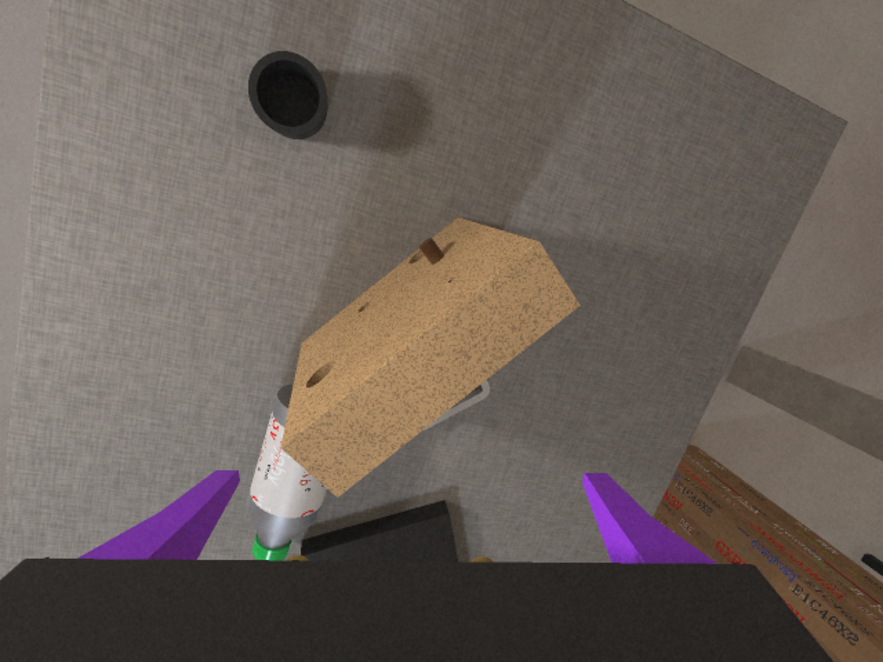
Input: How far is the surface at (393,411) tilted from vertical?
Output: 90 deg
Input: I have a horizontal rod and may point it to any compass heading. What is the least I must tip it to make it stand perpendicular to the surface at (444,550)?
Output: 90 deg
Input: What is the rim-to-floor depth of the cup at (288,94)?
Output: 4.1 cm
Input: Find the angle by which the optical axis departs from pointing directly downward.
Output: 22 deg
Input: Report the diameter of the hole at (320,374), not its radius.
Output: 2.2 cm
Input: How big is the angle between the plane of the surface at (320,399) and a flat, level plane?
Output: 90 deg
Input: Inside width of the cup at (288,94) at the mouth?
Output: 3.7 cm
